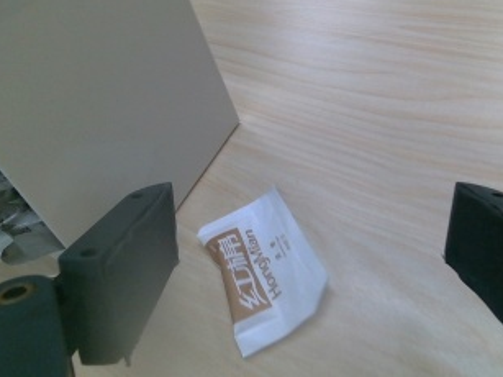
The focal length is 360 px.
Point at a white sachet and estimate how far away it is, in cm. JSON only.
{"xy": [264, 271], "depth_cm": 17.4}
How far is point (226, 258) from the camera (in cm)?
18.2
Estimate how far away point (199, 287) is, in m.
0.18
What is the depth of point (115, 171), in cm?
15.7
